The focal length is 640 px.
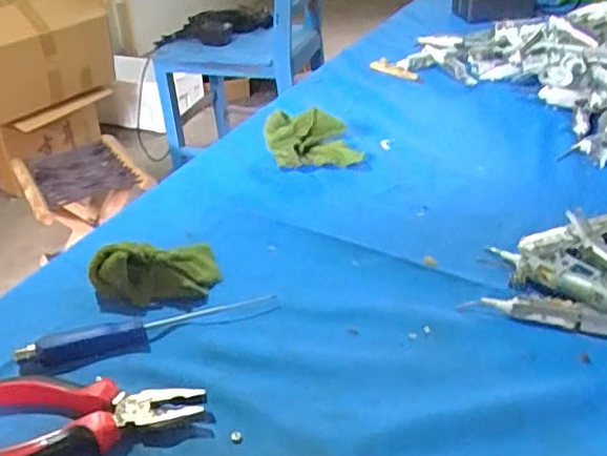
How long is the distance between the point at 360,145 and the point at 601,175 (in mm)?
262

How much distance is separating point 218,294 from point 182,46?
1.538 m

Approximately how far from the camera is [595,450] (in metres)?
0.379

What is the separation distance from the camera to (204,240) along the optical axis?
0.593m

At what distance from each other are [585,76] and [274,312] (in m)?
0.497

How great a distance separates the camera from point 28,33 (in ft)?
6.326

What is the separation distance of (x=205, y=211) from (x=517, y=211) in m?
0.306

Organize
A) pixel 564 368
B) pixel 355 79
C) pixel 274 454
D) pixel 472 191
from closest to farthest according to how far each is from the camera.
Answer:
1. pixel 274 454
2. pixel 564 368
3. pixel 472 191
4. pixel 355 79

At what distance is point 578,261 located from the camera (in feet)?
1.692

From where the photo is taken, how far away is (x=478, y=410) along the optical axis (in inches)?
15.99

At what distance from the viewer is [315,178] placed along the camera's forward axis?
702 mm

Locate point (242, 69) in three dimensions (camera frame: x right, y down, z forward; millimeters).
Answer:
(-179, -461, 1855)

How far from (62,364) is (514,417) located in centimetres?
31.2

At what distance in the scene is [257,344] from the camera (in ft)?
1.564

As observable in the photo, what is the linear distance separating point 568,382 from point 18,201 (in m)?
2.025

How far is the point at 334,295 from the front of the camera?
20.30 inches

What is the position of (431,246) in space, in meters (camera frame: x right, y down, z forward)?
(0.115, 0.017, 0.572)

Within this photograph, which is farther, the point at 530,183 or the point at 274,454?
the point at 530,183

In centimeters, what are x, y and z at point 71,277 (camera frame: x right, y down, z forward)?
(-20.1, 4.3, 55.2)

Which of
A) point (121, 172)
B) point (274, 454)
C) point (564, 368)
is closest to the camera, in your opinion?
point (274, 454)

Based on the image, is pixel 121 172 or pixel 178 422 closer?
pixel 178 422

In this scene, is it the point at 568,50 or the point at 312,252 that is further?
the point at 568,50

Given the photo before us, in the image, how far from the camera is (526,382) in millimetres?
424
